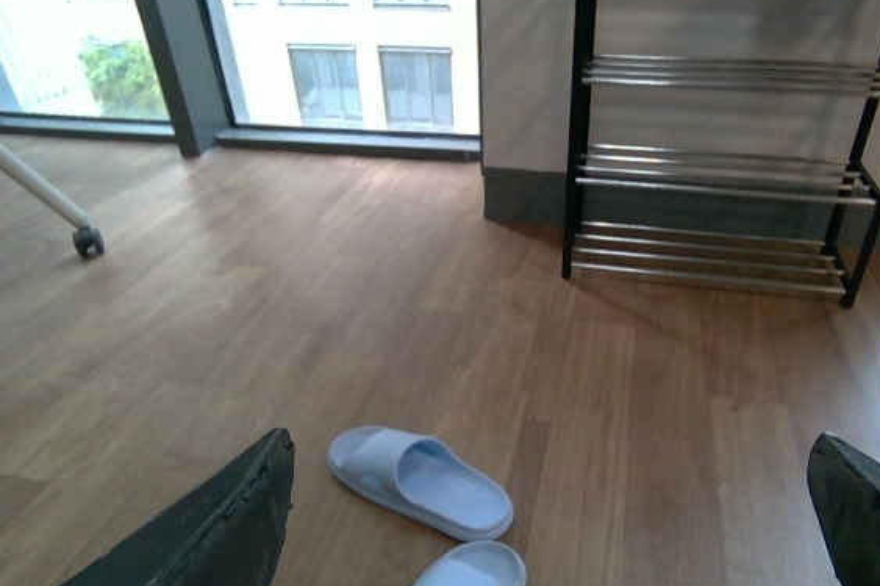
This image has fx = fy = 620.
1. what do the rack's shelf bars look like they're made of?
shiny metal
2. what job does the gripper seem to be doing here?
tidying up footwear, probably onto the rack
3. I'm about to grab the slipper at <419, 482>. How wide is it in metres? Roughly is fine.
0.09
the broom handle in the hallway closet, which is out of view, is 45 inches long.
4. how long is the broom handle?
45 inches
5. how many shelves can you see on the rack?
three
